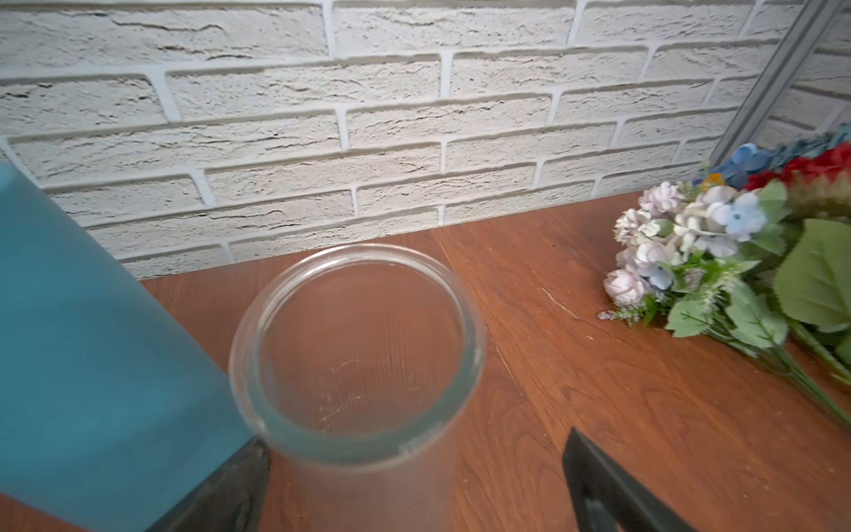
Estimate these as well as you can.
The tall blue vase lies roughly 15 cm from the fingertips.
